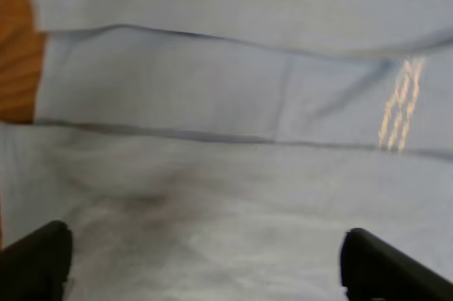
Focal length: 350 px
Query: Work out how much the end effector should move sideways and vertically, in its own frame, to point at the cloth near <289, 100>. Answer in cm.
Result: right: 5.7 cm; down: 2.4 cm
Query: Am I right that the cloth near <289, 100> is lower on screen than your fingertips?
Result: no
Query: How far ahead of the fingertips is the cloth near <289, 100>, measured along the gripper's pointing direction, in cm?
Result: 15.5 cm
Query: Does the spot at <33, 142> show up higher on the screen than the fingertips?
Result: yes
